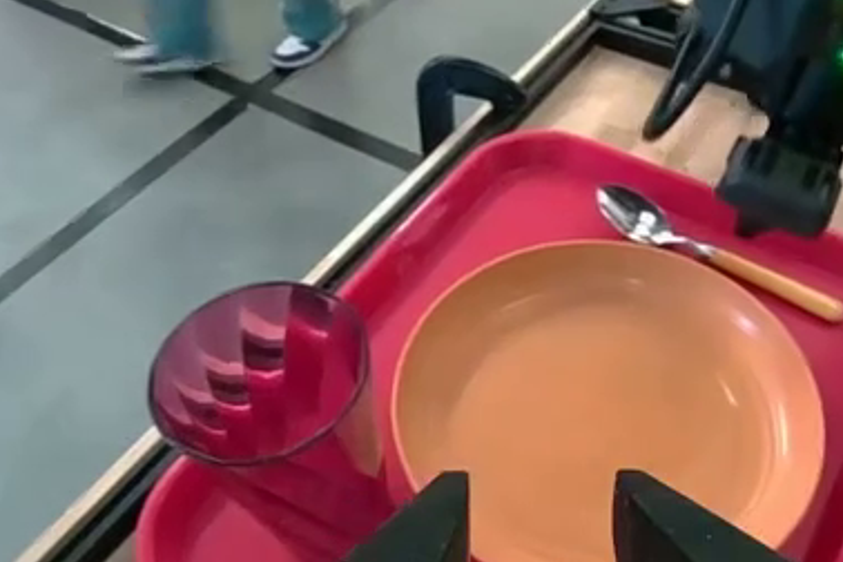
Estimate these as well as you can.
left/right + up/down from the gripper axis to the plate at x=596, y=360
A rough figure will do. Move the gripper 6 centimeters to the right and 9 centimeters down.
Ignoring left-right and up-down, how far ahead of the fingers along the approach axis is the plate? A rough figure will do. The plate: 36 centimeters.
